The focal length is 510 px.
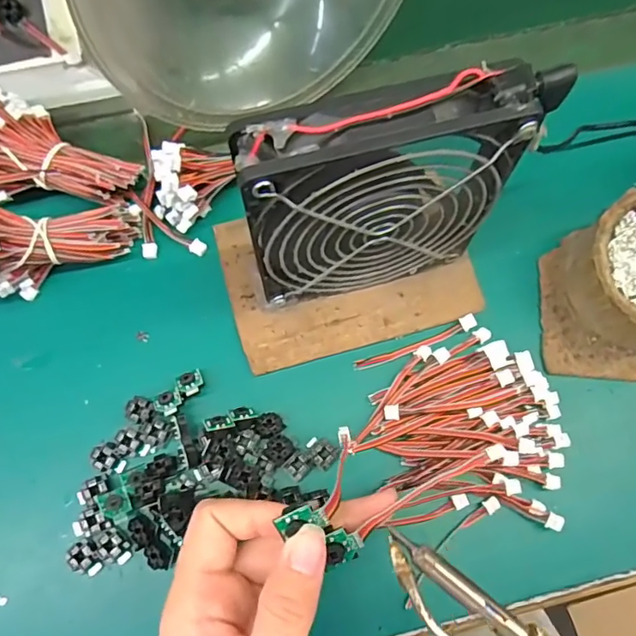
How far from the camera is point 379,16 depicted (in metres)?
0.315

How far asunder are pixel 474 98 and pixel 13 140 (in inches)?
9.70

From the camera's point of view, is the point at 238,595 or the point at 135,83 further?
the point at 135,83

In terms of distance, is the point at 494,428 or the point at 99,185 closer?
the point at 494,428

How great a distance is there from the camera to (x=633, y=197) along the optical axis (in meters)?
0.289

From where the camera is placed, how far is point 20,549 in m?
0.261

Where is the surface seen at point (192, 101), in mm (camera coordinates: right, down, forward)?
(-71, -118, 309)

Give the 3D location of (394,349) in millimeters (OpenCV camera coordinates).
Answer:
(45, 21, 297)

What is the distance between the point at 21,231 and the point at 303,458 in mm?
193

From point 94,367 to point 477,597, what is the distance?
0.237m

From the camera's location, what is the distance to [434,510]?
268 millimetres

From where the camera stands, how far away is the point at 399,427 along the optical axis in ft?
0.904

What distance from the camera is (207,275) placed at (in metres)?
0.312

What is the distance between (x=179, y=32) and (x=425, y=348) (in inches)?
8.58

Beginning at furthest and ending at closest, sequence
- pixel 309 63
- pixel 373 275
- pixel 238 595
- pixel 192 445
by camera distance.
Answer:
pixel 309 63 > pixel 373 275 > pixel 192 445 > pixel 238 595

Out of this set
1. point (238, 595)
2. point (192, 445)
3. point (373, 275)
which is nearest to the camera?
point (238, 595)

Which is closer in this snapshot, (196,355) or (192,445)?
(192,445)

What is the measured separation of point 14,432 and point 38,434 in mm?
13

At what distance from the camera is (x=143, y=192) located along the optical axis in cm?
32.4

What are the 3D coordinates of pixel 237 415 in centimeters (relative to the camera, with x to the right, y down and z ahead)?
(-4.4, 5.5, 27.2)

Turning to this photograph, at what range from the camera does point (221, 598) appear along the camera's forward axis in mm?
162

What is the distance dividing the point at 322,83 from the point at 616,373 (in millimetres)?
249

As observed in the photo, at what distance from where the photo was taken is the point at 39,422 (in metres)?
0.282
